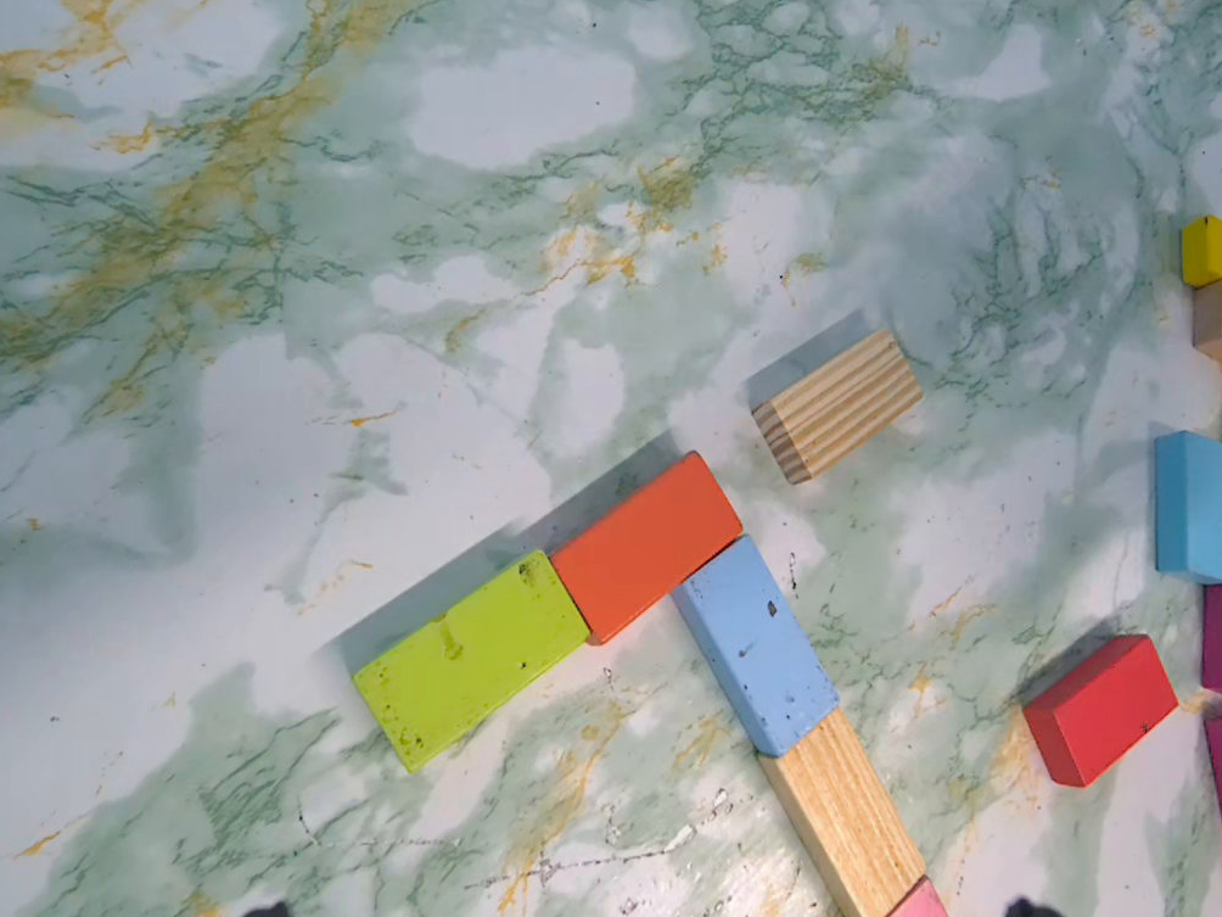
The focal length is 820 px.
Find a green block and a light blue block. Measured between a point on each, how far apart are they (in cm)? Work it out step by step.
Green block: at (461, 664), depth ≈ 22.4 cm
Light blue block: at (736, 608), depth ≈ 25.9 cm
Difference across the image ≈ 8.0 cm
Depth difference = 25.9 - 22.4 = 3.5 cm
Total distance = √(difference across the image² + depth difference²) = √(8.0² + 3.5²) = 8.7 cm
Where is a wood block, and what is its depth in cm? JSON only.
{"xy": [818, 420], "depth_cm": 28.4}
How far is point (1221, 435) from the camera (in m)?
0.381
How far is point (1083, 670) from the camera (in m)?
0.320
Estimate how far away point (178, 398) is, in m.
0.223
